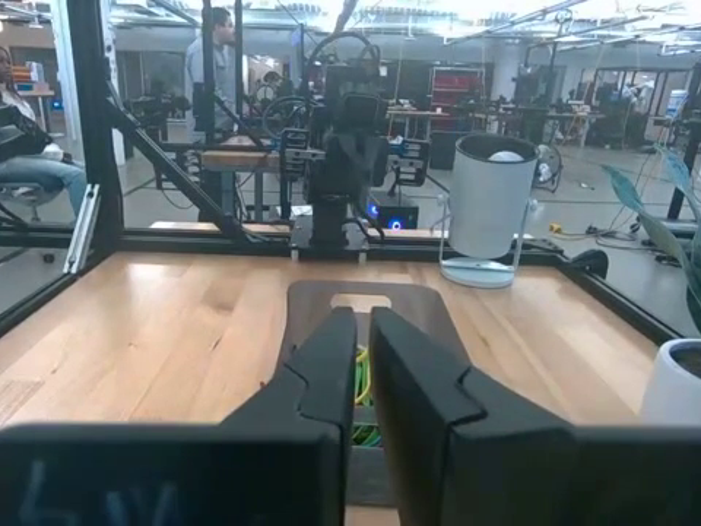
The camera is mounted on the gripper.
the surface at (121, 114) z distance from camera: 68.1 cm
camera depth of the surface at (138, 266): 68.7 cm
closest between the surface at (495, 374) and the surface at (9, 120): the surface at (495, 374)
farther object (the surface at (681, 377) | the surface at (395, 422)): the surface at (681, 377)
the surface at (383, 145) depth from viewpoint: 57.4 cm
